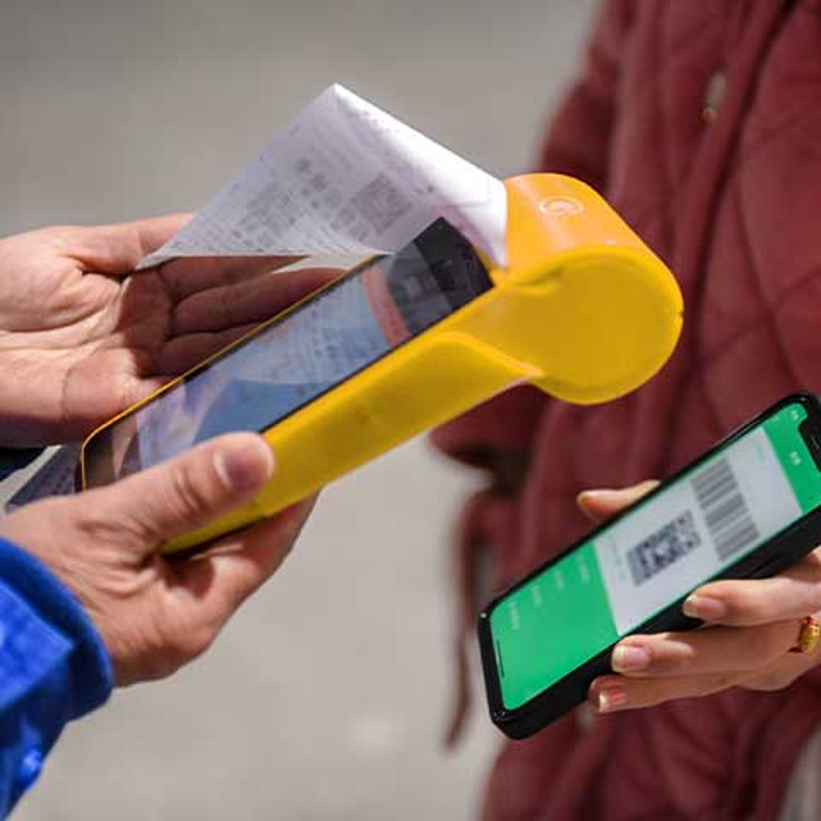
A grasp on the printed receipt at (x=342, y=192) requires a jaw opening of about 5 cm.
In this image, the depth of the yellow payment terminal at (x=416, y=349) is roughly 58 cm.
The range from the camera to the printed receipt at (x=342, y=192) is 59 cm.
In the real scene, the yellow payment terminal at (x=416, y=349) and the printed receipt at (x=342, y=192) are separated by 5 cm, point to point.
